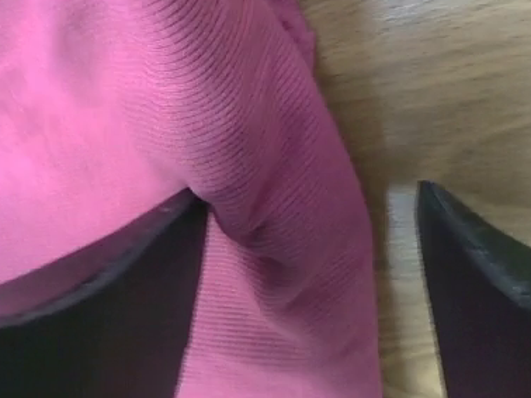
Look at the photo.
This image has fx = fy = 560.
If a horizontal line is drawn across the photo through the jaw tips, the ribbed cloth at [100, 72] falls above it.
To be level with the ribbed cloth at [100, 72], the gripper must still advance 0.02 m.
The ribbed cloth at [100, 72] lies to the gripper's left.
